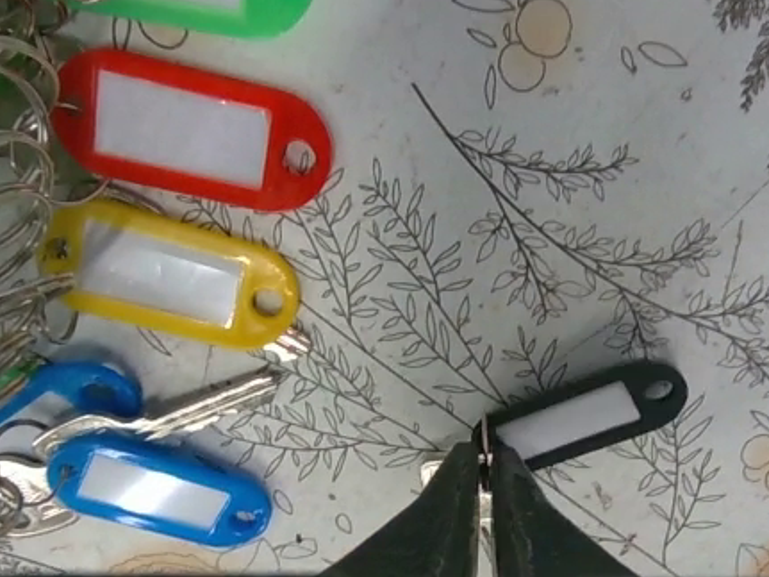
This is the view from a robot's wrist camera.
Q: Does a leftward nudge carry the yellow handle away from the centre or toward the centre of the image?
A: away from the centre
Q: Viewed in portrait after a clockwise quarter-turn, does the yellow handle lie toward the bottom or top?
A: top
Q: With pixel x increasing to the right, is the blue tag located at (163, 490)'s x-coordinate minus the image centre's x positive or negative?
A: negative
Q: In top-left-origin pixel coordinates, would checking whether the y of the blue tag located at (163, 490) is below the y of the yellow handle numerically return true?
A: no
